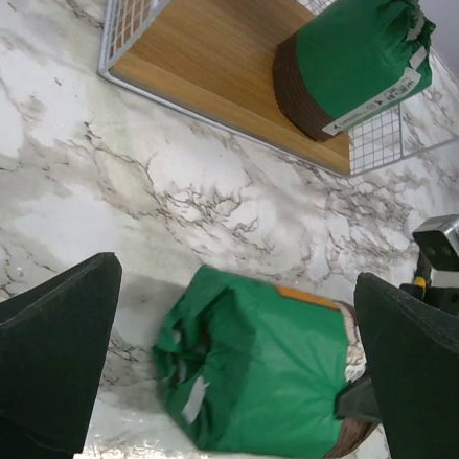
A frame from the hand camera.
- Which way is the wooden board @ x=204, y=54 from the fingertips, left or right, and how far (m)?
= left 0.034
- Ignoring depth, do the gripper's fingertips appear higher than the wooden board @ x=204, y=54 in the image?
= no
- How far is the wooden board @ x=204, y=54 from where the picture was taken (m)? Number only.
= 0.360
